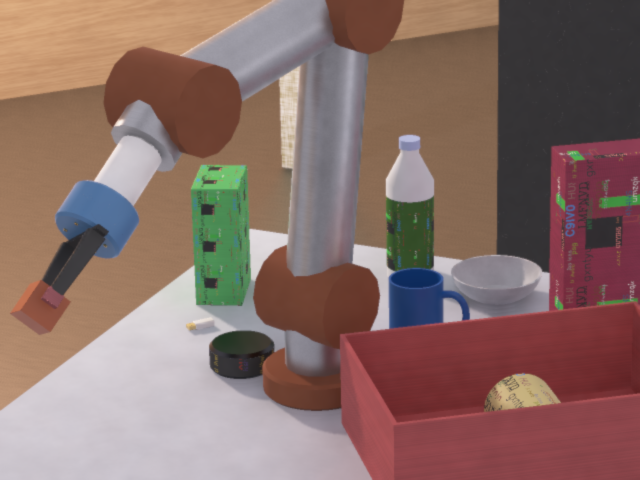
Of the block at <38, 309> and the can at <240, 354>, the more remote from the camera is the can.
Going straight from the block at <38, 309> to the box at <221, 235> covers 0.67 metres.
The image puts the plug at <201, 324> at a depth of 3.10 metres.
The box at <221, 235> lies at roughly 3.14 metres from the camera.
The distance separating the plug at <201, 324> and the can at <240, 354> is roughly 0.17 metres.
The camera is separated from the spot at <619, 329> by 2.86 metres.
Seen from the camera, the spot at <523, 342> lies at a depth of 2.83 metres.
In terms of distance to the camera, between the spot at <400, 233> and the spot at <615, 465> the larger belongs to the spot at <400, 233>.
